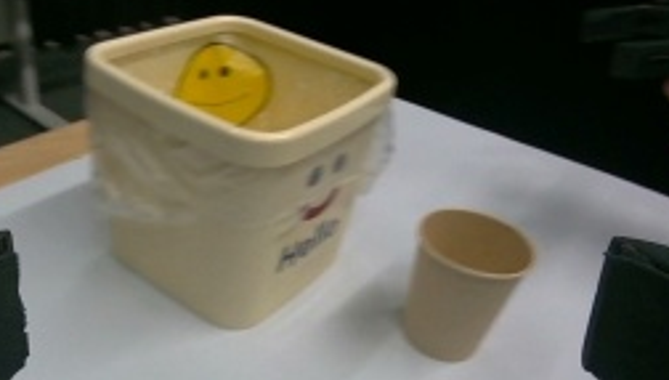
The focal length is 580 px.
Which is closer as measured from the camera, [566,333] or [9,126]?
[566,333]

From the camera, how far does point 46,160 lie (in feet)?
1.788

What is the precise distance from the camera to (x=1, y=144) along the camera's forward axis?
1.713 m

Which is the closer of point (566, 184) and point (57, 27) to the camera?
point (566, 184)

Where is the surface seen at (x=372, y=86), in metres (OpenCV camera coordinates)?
(0.024, -0.070, 0.409)

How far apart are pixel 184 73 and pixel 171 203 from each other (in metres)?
0.135

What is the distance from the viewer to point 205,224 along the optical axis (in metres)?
0.335

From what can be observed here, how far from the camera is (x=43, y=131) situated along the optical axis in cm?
182.7

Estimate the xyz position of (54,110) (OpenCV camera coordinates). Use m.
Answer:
(-0.982, -0.283, 1.928)

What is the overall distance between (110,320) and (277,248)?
0.401ft

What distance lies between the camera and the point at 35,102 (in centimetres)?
187.3

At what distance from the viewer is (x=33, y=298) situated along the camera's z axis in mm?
360

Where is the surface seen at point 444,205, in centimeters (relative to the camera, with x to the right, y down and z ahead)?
(10.2, 1.6, 56.9)

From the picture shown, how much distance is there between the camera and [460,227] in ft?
1.331

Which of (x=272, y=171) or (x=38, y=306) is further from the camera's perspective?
(x=38, y=306)

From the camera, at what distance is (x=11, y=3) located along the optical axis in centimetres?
171.5

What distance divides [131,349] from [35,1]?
7.687ft

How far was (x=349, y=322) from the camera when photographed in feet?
1.325

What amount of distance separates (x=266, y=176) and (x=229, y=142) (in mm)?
28

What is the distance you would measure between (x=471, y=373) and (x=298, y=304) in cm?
12.3

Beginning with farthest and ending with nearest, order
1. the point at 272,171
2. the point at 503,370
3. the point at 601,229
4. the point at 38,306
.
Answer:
the point at 601,229
the point at 503,370
the point at 38,306
the point at 272,171

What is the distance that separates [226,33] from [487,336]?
0.291m

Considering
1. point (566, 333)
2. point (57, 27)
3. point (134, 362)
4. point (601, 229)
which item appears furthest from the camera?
point (57, 27)
